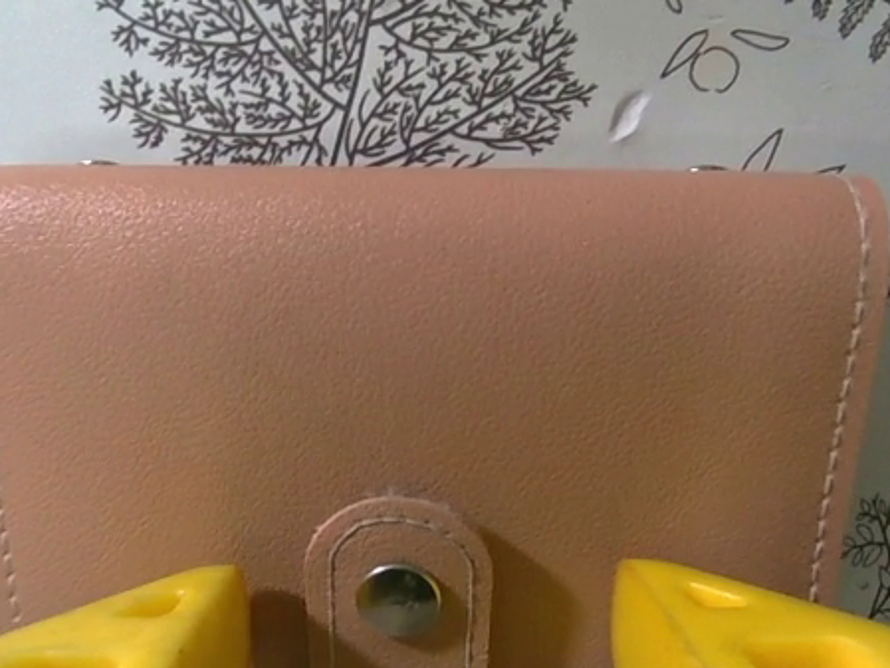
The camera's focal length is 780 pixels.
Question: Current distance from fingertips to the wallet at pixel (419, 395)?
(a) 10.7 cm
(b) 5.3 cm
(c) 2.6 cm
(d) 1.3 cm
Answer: c

